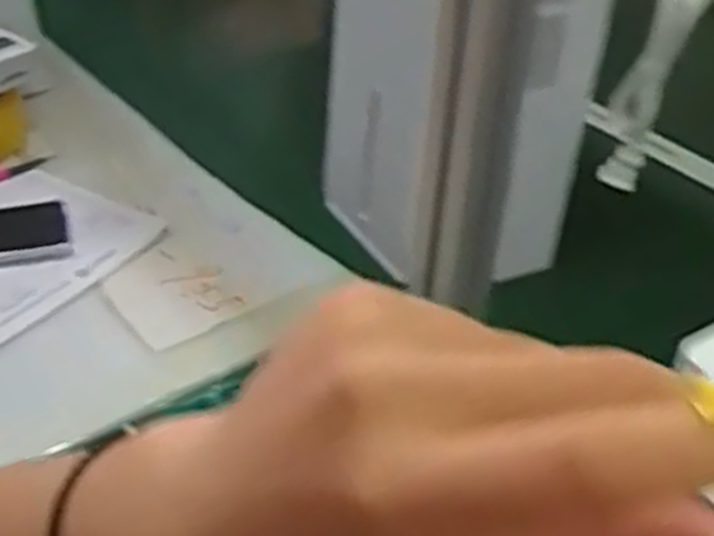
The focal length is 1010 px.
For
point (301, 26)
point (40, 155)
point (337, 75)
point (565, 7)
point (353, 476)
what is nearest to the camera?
point (353, 476)

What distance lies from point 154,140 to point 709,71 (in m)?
1.391

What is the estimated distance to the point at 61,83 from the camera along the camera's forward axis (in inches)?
44.12

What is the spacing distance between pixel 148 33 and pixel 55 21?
13.7 centimetres

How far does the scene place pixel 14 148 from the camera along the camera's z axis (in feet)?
3.213

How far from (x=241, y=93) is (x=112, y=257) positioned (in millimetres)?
703

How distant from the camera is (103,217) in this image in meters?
0.896

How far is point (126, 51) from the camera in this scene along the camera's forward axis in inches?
59.05

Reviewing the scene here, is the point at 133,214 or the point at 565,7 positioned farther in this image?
the point at 133,214

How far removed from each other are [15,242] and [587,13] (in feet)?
1.636

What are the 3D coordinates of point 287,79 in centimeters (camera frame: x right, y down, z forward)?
(-10.4, -28.0, 150.4)

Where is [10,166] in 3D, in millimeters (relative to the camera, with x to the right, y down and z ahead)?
(-334, -98, 959)

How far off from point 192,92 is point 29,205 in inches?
25.41

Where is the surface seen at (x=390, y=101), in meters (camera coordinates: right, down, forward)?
(0.027, -0.138, 0.843)

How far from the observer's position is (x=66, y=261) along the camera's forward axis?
2.746 feet

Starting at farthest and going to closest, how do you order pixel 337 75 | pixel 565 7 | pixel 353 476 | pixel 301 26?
pixel 301 26 → pixel 337 75 → pixel 565 7 → pixel 353 476

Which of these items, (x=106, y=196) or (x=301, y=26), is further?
(x=301, y=26)

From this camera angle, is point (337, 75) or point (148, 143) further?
point (148, 143)

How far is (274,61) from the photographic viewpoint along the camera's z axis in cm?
151.4

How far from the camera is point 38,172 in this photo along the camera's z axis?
949 millimetres

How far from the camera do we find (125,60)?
4.906 ft

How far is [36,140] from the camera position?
1.019 meters

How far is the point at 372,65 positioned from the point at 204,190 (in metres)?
0.201
